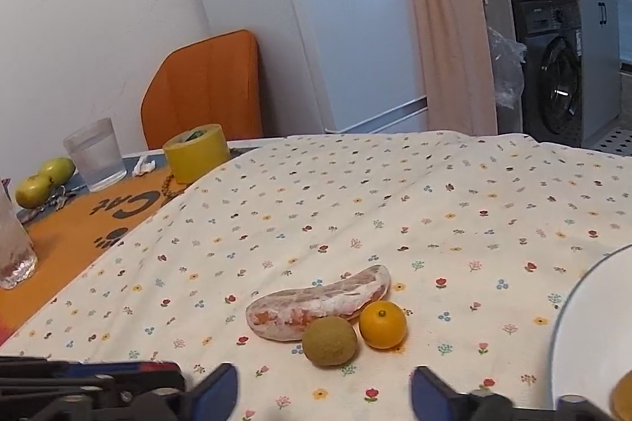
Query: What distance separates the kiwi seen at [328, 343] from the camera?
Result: roughly 20.8 centimeters
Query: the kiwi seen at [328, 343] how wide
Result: roughly 2.9 centimeters
